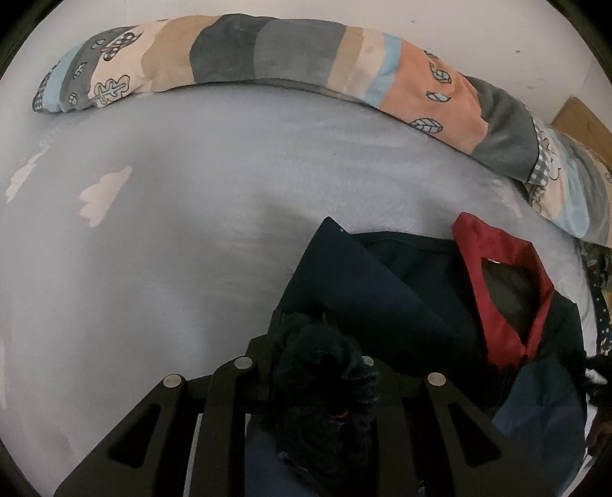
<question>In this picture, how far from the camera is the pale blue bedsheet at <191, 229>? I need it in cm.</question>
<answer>Approximately 18.0 centimetres.</answer>
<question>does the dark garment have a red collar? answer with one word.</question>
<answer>yes</answer>
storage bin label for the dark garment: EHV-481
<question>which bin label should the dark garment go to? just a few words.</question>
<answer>bin EHV-481</answer>
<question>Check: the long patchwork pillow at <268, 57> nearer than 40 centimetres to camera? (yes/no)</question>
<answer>Yes.</answer>
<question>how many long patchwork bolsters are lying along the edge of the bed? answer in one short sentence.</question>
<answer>there is one long patchwork bolster.</answer>
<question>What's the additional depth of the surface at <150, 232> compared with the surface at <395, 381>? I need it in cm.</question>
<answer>Something like 10.9 centimetres.</answer>
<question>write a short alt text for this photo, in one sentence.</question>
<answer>a gripper holds dark fabric over a pale bed with a patchwork bolster and a dark garment with a red collar.</answer>
